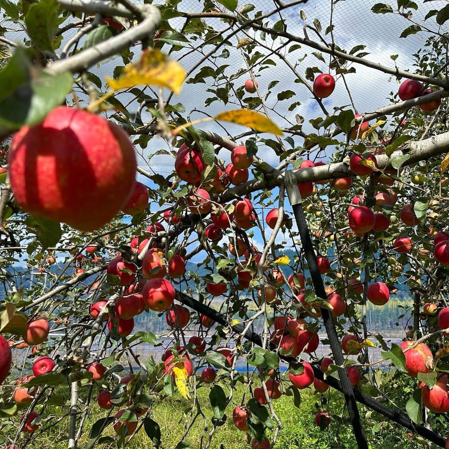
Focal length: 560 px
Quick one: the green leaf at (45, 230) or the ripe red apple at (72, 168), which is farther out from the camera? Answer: the green leaf
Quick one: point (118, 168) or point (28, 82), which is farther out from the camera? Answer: point (118, 168)
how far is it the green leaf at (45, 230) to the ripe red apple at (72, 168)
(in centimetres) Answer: roughly 28.4 centimeters
